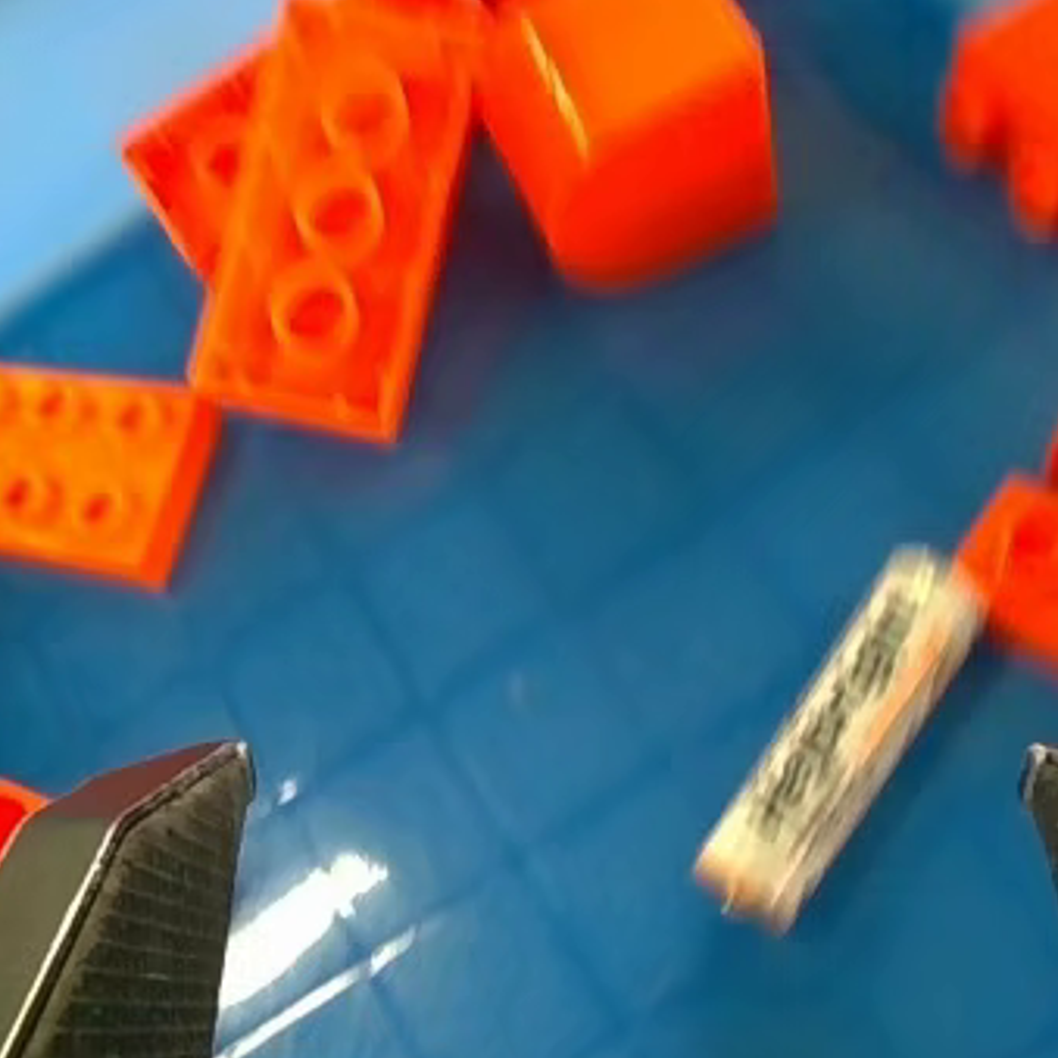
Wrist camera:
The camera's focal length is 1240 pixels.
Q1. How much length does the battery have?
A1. 0.051 m.

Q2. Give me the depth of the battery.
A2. 0.150 m.

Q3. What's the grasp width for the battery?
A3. 0.014 m.

